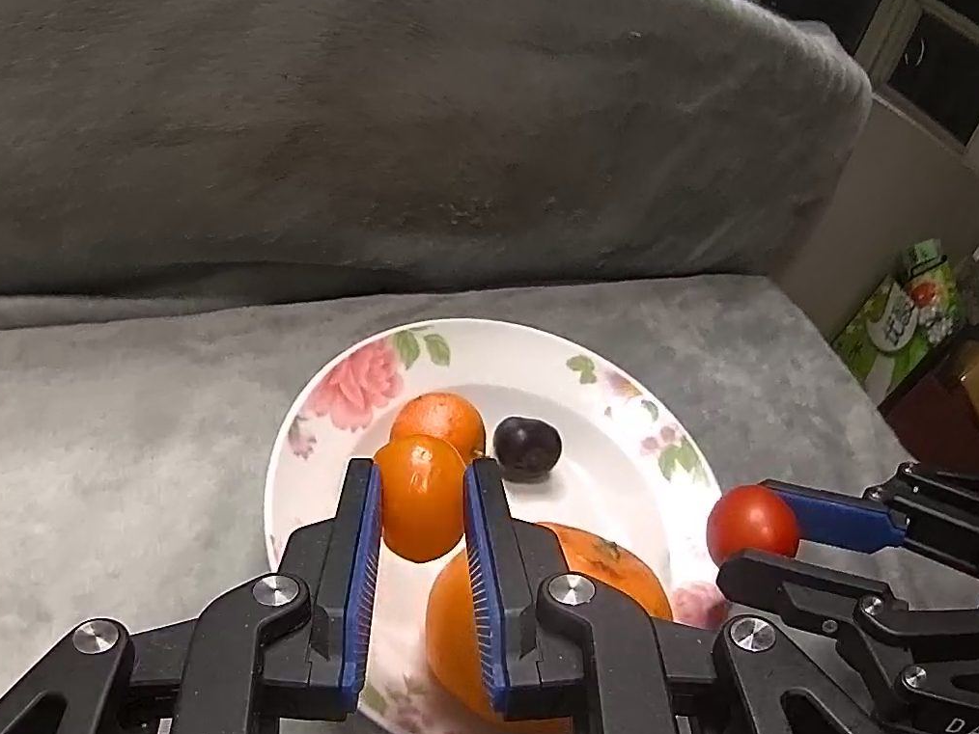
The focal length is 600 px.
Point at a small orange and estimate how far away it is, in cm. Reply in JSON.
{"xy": [421, 473], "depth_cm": 12.1}
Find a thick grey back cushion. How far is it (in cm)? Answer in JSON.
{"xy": [201, 59], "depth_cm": 18.1}
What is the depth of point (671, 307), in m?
0.36
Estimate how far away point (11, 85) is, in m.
0.16
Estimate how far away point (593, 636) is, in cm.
6.8
